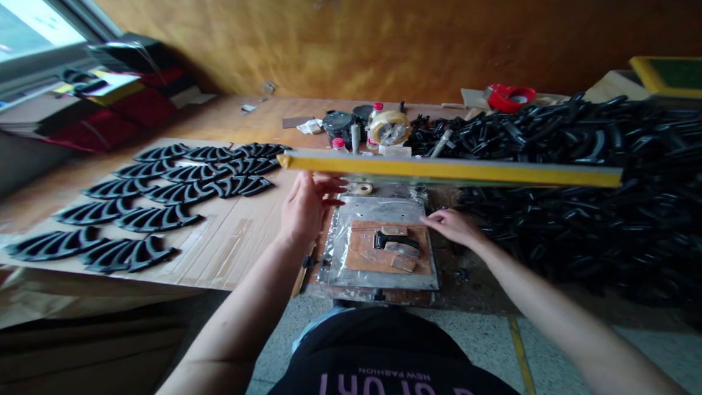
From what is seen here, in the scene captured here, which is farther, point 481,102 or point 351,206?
point 481,102

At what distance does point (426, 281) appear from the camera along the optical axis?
0.415m

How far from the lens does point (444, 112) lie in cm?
99.9

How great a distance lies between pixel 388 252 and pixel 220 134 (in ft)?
3.458

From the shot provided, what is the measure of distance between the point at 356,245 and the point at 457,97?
1196mm

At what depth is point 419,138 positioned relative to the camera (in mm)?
776

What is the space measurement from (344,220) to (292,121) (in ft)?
2.703

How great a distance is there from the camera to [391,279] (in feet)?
1.372

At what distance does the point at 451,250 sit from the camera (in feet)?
1.724

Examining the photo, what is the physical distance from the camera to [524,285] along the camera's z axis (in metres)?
0.262

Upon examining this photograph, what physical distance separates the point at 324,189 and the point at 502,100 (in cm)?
85.0

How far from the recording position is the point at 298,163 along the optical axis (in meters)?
0.151

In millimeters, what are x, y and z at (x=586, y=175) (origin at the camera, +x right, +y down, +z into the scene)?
(170, -21, 129)

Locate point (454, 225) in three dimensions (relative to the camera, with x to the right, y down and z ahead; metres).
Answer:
(0.210, 0.076, 0.373)

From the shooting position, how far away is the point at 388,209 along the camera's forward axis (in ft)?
1.760

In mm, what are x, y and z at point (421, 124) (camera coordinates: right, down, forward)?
(352, -484, 933)

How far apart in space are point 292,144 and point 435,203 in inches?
26.71

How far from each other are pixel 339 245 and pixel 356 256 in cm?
5.8

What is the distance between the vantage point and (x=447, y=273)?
476mm
